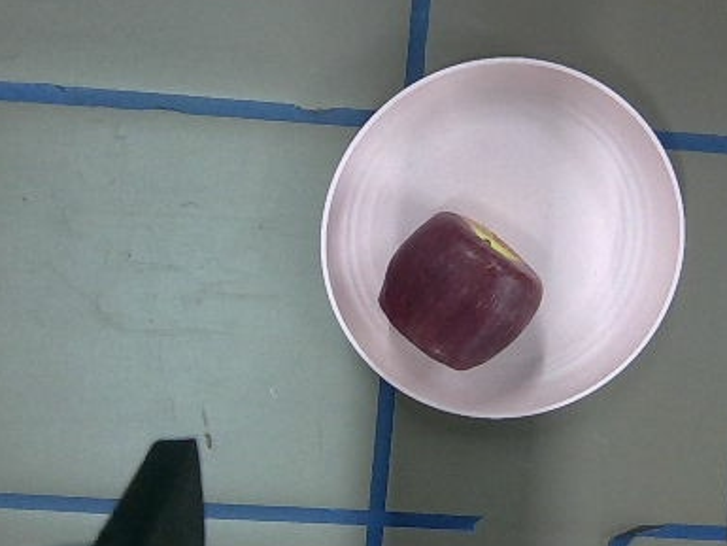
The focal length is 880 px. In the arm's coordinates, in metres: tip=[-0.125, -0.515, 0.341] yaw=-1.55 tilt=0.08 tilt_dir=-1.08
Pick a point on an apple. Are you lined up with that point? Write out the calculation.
Apple: pixel (463, 295)
Where the gripper would land: (391, 214)
Gap right in the picture ≈ 0.031 m
Gap up in the picture ≈ -0.030 m
Picture right, in the arm's axes = (cos(yaw), sin(yaw)) = (cos(-1.55), sin(-1.55)) = (0.021, -1.000)
Picture up, in the arm's axes = (-sin(yaw), cos(yaw)) = (1.000, 0.021)
Move = gap right * picture right + gap up * picture up = 0.031 * (0.021, -1.000) + (-0.030) * (1.000, 0.021) = (-0.029, -0.032) m
Goal = tip + move = (-0.125, -0.515) + (-0.029, -0.032) = (-0.154, -0.547) m
Distance to move = sqrt((-0.029)^2 + (-0.032)^2) = 0.043 m
Lined up (within 0.02 m)? 0.043 >= 0.02, so no
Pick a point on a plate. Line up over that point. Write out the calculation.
Plate: pixel (518, 144)
Where the gripper would land: (391, 214)
Gap right in the picture ≈ 0.071 m
Gap up in the picture ≈ 0.037 m
Picture right, in the arm's axes = (cos(yaw), sin(yaw)) = (cos(-1.55), sin(-1.55)) = (0.021, -1.000)
Picture up, in the arm's axes = (-sin(yaw), cos(yaw)) = (1.000, 0.021)
Move = gap right * picture right + gap up * picture up = 0.071 * (0.021, -1.000) + 0.037 * (1.000, 0.021) = (0.038, -0.070) m
Goal = tip + move = (-0.125, -0.515) + (0.038, -0.070) = (-0.087, -0.585) m
Distance to move = sqrt(0.038^2 + (-0.070)^2) = 0.080 m
Lined up before moving (within 0.02 m)? 0.080 >= 0.02, so no
